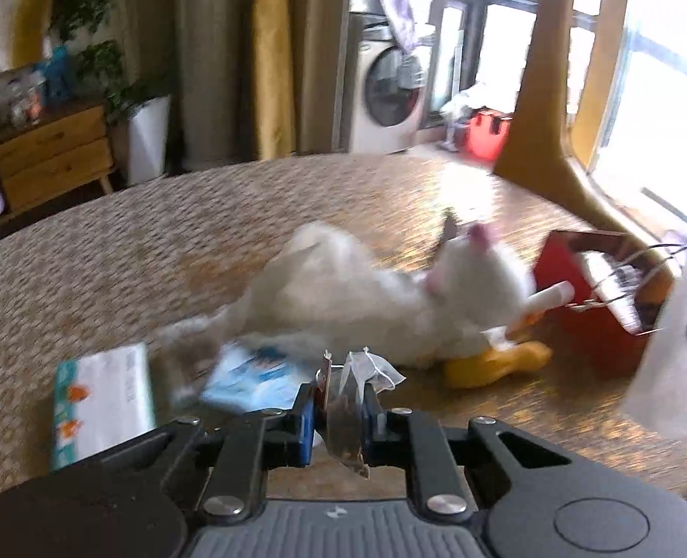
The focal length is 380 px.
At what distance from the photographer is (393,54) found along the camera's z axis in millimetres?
1639

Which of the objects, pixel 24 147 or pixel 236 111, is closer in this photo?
pixel 24 147

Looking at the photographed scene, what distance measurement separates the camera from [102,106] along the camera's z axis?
3.778 feet

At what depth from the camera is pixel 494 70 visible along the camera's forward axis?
226.7cm

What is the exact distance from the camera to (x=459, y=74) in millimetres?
2272

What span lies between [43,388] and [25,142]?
131.4cm

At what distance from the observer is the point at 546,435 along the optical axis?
255 mm

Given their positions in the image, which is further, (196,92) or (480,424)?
(196,92)

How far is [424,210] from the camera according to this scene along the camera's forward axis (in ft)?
1.714

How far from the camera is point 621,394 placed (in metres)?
0.287

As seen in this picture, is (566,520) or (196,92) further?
(196,92)

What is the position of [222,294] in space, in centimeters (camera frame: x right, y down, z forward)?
(-11.7, 1.4, 35.5)

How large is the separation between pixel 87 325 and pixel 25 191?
128.7 cm

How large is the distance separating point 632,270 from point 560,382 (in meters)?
0.217

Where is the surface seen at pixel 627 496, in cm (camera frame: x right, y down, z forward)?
(5.3, 3.9, 4.7)

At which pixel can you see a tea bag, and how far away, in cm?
(347, 421), 11.2 cm

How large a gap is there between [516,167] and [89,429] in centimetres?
97.2

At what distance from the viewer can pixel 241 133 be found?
1572 millimetres
